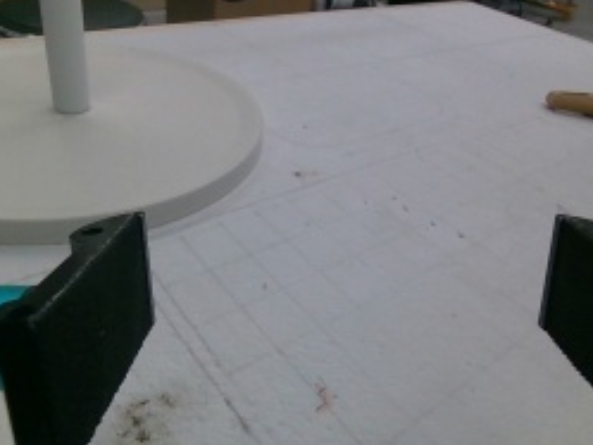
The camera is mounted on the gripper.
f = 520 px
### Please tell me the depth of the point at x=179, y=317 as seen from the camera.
18.9 cm

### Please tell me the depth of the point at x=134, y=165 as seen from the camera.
24.6 cm

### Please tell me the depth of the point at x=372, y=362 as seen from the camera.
18.4 cm

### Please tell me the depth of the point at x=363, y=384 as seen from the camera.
17.6 cm

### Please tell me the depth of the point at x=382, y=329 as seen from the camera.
19.7 cm

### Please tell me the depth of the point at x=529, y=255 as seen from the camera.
24.7 cm

